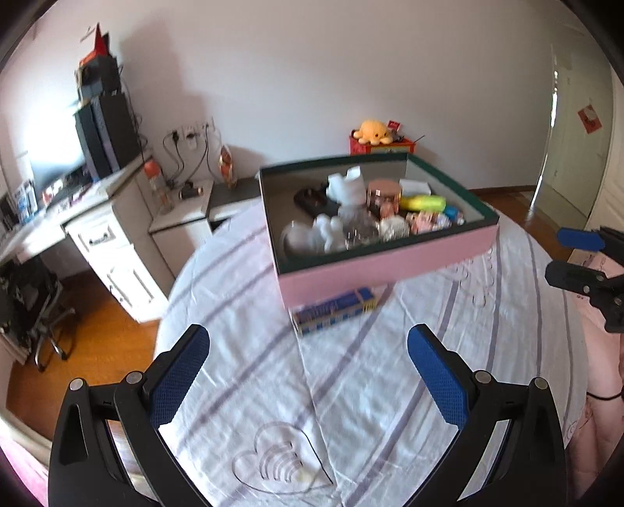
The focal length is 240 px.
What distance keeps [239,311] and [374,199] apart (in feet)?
0.686

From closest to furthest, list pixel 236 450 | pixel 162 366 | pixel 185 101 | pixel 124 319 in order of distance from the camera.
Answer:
pixel 162 366
pixel 236 450
pixel 185 101
pixel 124 319

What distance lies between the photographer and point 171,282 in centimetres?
107.3

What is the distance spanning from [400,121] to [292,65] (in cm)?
73.8

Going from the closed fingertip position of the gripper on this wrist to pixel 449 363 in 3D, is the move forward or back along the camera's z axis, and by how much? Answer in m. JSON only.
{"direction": "back", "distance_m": 0.059}

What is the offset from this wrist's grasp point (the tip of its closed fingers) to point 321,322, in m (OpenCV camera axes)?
(0.014, 0.023, 0.074)

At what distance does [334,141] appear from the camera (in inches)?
49.76

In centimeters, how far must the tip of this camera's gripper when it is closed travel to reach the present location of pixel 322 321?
7.8

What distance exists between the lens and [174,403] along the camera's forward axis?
0.218 feet

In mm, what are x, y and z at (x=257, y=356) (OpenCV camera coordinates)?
(-42, 86, 192)

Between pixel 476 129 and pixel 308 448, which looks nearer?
pixel 308 448

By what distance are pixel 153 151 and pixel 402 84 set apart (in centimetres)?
147.7

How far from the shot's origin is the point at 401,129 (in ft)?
4.201

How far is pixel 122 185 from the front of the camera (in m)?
0.749

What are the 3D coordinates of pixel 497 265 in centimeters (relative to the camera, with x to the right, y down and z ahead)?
(24.9, 1.1, 24.2)

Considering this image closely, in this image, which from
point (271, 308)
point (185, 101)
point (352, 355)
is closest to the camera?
point (352, 355)

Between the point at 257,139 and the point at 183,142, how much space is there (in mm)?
399

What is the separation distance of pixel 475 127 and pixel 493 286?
1.888m

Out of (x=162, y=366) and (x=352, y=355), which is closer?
(x=162, y=366)

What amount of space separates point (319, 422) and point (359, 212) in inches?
8.81

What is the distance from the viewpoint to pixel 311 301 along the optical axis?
0.228 meters

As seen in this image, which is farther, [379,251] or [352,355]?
[379,251]

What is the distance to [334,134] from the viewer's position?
1.234 metres

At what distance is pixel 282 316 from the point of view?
0.224m

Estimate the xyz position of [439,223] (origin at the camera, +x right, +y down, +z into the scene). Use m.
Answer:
(0.174, -0.044, 0.278)

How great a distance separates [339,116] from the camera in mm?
1168

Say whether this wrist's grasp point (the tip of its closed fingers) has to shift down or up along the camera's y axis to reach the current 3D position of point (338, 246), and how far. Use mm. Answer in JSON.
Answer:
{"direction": "up", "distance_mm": 45}
